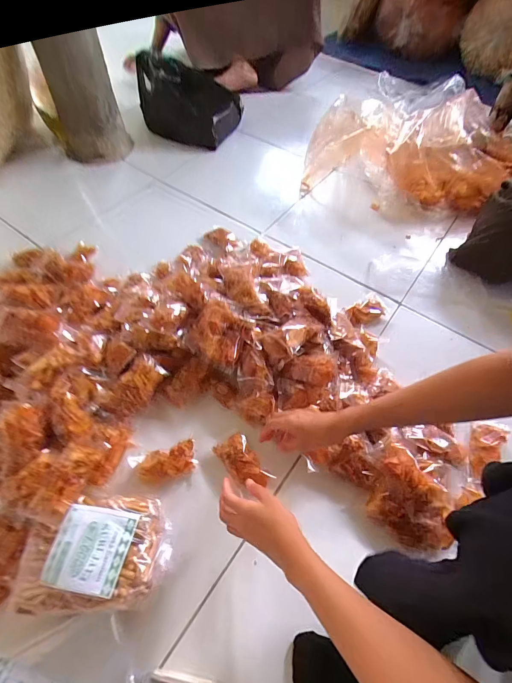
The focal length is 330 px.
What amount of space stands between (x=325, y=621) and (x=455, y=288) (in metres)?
0.75

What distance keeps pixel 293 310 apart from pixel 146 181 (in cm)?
67.1

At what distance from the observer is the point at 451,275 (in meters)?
0.80

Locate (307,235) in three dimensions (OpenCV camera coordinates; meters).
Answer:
(0.135, -0.278, 0.868)

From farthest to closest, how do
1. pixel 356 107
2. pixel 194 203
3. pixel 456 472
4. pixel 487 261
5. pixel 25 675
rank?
pixel 356 107
pixel 194 203
pixel 487 261
pixel 456 472
pixel 25 675

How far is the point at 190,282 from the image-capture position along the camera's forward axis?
0.63m

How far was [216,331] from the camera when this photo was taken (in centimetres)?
59.9

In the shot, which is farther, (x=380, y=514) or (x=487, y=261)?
(x=487, y=261)

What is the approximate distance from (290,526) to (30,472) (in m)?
0.39

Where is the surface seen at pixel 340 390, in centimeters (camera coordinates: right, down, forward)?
(14.5, 8.5, 56.8)

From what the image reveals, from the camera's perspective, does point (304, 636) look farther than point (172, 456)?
No

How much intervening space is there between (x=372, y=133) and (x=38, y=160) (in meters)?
1.15

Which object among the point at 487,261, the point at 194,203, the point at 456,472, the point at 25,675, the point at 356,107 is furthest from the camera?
the point at 356,107

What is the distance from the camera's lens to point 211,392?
1.997 feet

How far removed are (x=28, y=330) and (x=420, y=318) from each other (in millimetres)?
796

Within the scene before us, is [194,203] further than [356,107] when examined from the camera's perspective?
No

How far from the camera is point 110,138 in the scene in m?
1.01

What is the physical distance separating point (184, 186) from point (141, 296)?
823 mm

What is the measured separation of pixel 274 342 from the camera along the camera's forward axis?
1.989 feet

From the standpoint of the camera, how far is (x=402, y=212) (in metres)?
0.92

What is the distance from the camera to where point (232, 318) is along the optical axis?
614mm

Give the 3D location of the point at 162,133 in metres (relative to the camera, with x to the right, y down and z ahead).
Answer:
(-0.352, -0.778, 1.238)

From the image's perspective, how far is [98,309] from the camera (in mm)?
703
